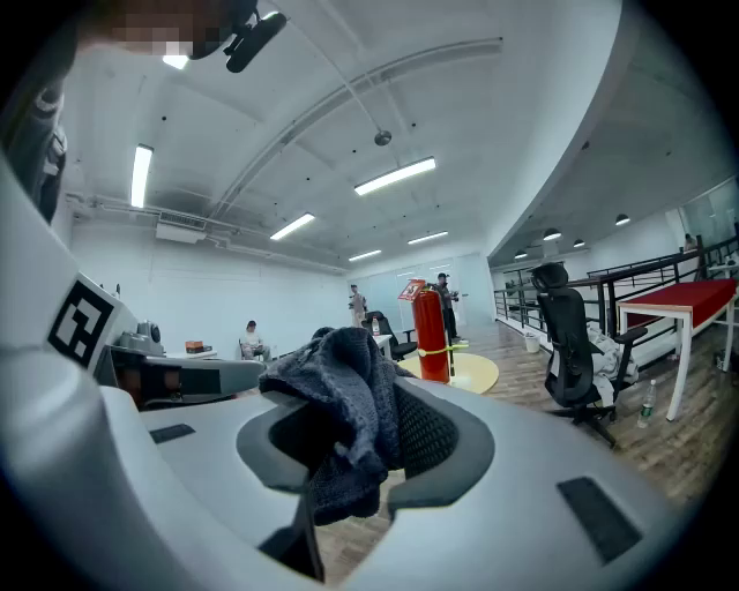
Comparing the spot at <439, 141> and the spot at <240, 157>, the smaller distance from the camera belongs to the spot at <240, 157>.
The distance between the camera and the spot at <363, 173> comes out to 10 ft.
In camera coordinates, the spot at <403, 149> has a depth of 8 ft.
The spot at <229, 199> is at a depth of 9 ft.
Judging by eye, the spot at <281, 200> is 11 ft from the camera.
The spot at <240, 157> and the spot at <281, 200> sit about 5 ft from each other.
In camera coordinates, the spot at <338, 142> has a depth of 8 ft.
